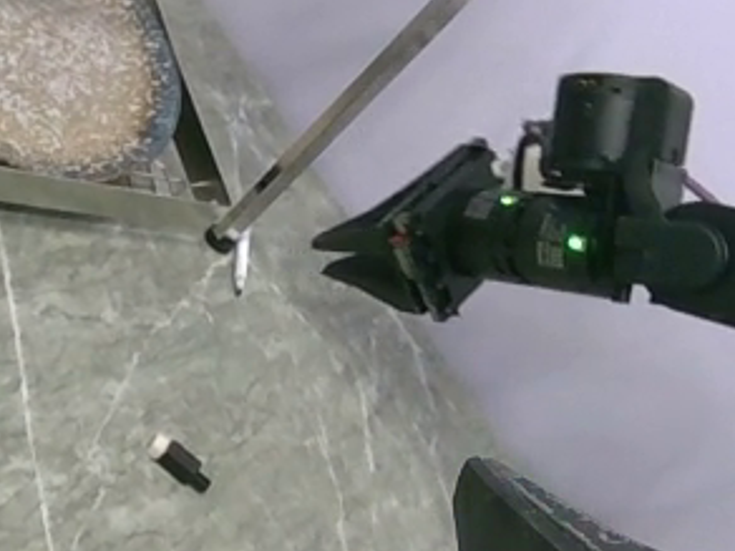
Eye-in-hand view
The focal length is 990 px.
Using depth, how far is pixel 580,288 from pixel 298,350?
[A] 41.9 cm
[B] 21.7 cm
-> B
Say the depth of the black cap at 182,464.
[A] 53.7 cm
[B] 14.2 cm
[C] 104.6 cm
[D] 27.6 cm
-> A
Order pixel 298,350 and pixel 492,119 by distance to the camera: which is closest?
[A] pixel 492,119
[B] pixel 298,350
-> B
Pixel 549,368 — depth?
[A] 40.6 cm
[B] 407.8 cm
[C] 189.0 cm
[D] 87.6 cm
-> D
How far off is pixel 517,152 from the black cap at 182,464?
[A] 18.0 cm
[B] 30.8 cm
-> B
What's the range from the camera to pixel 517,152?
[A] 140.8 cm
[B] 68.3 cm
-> B
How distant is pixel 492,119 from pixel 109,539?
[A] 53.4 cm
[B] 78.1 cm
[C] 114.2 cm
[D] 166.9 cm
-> A
